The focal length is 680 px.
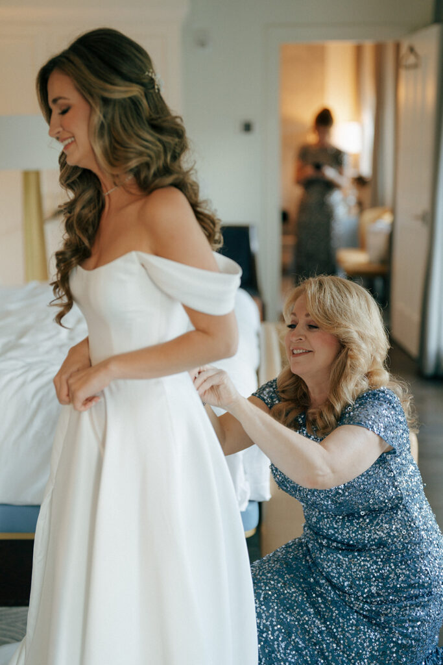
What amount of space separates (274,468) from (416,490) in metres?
0.33

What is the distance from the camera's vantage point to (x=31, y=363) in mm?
2164

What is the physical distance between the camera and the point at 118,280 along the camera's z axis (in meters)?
1.11

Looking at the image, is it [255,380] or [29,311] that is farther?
[29,311]

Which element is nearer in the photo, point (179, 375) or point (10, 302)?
point (179, 375)

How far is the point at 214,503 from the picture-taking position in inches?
47.1

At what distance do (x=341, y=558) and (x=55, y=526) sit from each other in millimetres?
651

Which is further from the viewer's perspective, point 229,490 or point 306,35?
point 306,35

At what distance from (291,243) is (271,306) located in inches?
143

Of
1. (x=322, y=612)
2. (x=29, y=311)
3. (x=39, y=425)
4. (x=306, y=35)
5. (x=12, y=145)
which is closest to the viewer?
(x=322, y=612)

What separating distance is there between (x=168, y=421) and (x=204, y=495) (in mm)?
151

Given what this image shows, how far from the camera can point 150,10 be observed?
174 inches

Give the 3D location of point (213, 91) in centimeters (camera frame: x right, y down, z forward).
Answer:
(-6, -198, 555)

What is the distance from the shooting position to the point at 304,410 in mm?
1620

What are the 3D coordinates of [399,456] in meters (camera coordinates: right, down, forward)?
(0.38, 0.27, 1.46)

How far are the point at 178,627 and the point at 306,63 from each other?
9303mm

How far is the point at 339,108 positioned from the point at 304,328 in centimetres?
862

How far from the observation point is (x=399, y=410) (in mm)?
1470

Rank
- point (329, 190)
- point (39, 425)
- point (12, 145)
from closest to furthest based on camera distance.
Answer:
point (39, 425) → point (12, 145) → point (329, 190)

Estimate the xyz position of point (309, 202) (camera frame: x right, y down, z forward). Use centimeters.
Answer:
(85, -126, 661)

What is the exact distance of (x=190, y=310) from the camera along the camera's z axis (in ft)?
3.66

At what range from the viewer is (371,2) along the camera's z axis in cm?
539

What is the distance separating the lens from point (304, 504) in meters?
1.58
